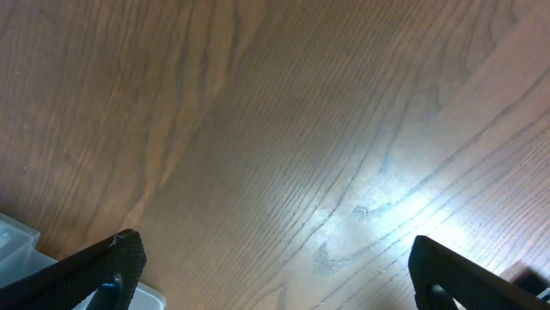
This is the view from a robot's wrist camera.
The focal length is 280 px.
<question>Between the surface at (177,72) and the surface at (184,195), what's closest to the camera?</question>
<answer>the surface at (177,72)</answer>
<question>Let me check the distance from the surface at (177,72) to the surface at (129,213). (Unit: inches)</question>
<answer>approximately 6.6 in</answer>
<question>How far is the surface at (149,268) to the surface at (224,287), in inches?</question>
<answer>approximately 3.7 in</answer>
